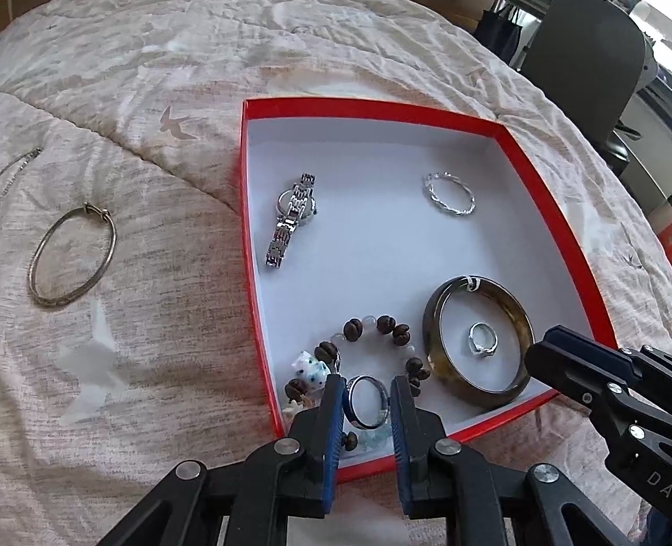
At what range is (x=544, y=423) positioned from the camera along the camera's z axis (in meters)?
0.15

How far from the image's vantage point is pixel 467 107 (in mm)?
287

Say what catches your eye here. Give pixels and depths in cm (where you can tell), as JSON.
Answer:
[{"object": "office chair", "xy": [590, 67]}, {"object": "brown bead bracelet", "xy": [386, 325]}, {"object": "red box", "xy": [375, 106], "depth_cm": 20.2}, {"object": "silver watch", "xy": [292, 218], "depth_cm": 18.0}, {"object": "thin metal bangle", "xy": [72, 255]}, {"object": "plain silver ring", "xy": [368, 408]}]

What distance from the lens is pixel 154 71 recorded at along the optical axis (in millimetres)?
240

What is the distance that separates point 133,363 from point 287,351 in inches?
2.96

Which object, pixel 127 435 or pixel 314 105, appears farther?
pixel 314 105

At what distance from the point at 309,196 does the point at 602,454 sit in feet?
0.86

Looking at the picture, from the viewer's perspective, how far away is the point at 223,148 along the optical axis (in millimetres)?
196

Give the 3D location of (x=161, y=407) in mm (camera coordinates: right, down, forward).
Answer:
(-78, 56, 117)

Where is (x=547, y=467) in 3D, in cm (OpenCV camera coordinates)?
(5.3, 4.8, 5.7)

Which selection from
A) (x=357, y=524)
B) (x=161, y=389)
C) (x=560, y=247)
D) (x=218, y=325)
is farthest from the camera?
(x=560, y=247)

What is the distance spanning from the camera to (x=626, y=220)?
26.7 cm

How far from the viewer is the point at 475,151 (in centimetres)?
24.1

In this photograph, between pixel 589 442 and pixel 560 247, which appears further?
pixel 560 247

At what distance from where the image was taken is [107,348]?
12.2cm

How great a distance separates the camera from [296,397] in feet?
0.43

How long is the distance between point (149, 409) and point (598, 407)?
7.59 inches

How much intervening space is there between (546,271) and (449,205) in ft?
0.28
